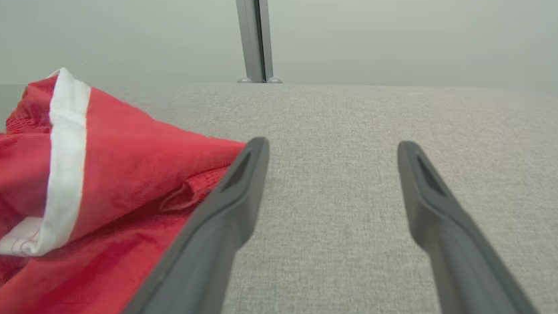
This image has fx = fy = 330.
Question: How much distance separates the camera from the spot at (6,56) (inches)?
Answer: It's 33.1 in away.

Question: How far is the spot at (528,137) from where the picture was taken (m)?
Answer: Approximately 0.300 m.

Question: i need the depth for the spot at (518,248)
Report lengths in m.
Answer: About 0.201 m from the camera.

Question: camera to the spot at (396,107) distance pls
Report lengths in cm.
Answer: The spot at (396,107) sits about 36.8 cm away.

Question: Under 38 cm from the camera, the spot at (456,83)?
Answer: No

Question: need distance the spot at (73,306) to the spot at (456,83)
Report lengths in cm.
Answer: About 77.2 cm.

